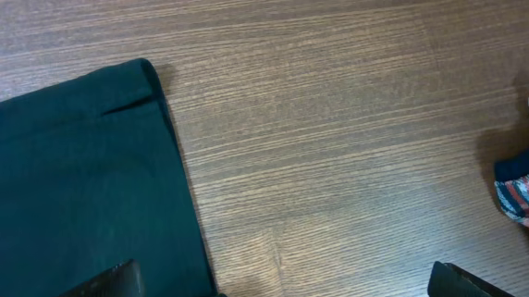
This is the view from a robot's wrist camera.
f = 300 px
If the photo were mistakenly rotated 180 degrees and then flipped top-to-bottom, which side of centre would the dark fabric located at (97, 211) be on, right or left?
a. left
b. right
b
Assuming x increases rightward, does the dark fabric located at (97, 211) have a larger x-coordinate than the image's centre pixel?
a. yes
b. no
b
